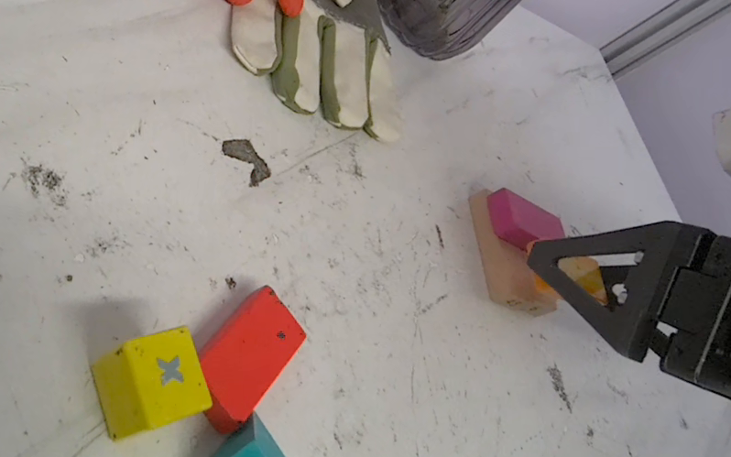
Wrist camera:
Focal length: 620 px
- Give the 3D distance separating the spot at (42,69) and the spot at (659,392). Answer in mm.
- 502 mm
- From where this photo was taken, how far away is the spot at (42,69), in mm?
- Around 256 mm.
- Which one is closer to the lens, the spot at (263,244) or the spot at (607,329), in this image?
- The spot at (263,244) is nearer the lens.
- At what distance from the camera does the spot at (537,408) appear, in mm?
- It's roughly 436 mm from the lens.
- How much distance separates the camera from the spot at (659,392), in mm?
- It's about 564 mm away.
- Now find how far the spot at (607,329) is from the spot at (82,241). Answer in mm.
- About 272 mm apart.
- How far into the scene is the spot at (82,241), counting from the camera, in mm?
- 240 mm from the camera.
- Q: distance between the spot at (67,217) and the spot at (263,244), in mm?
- 107 mm or so.
